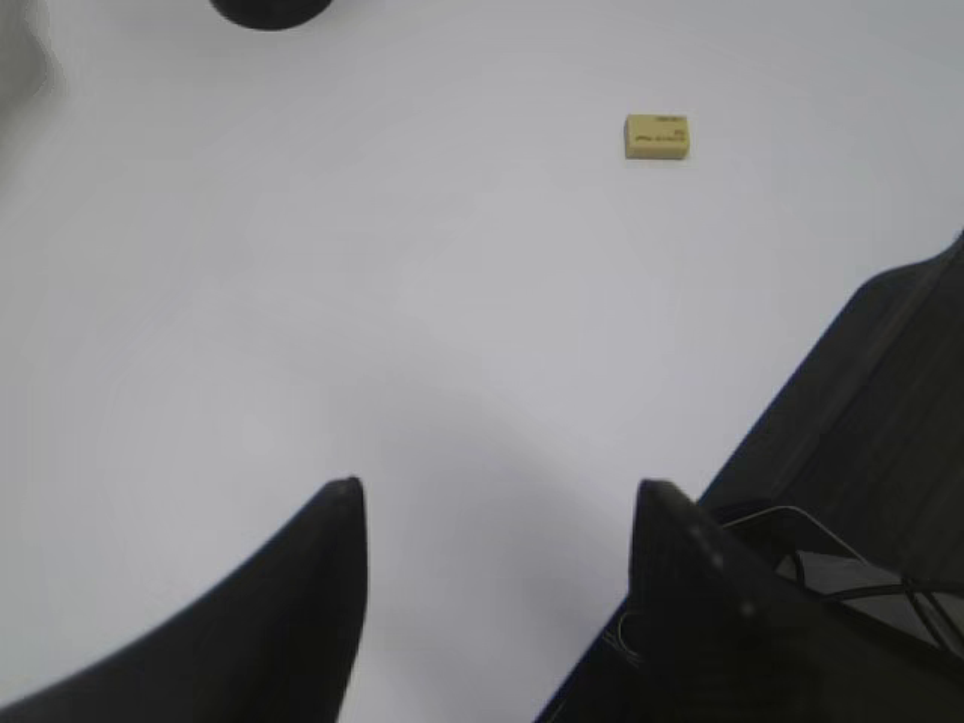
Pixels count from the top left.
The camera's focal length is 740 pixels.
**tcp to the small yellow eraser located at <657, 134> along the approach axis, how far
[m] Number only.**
0.297

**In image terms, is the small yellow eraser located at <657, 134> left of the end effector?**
No.

